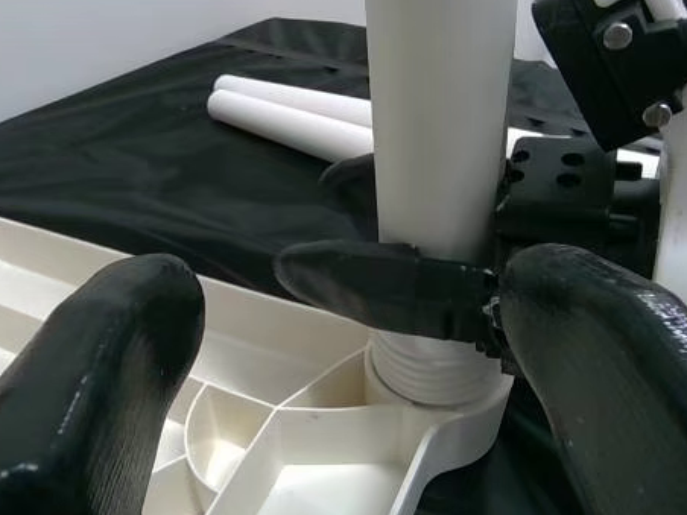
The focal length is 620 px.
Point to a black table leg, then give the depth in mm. I can't see the black table leg here.
Where in the image do you see the upright leg, and how far from the camera (in mm)? (440,61), 158 millimeters
Let me check the distance from the spot at (9,240) to the spot at (326,394). Use mm. about 182 millimeters
